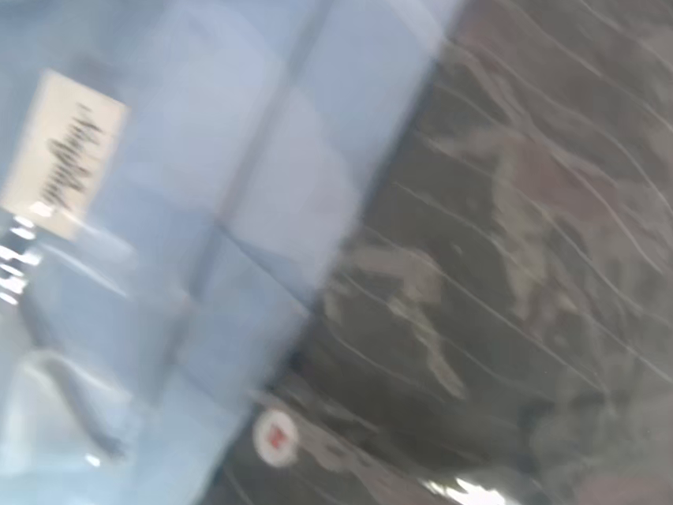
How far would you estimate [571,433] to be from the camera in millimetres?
151

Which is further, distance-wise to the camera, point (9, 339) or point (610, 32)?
point (610, 32)

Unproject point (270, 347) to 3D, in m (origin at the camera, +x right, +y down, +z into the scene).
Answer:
(-0.019, 0.025, 0.145)

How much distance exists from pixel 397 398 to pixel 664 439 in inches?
3.14

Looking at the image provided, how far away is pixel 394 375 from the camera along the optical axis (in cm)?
14.8

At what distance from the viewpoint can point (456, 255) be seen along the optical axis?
0.15 m

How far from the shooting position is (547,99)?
15.5 centimetres

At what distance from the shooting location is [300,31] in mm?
149

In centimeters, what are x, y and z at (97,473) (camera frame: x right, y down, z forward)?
(-6.4, 5.6, 13.9)

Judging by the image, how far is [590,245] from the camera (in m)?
0.15

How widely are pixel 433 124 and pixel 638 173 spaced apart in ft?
0.20

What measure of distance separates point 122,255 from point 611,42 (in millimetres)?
150

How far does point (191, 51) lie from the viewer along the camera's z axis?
14.6 centimetres

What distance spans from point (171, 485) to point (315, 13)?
0.13 m

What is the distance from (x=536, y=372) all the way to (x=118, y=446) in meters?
0.12

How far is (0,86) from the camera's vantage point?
140 millimetres

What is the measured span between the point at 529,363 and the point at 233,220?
9.2 centimetres

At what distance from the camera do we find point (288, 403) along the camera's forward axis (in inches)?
5.71

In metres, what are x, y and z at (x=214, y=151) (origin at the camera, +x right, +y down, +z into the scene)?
(-0.033, -0.026, 0.146)
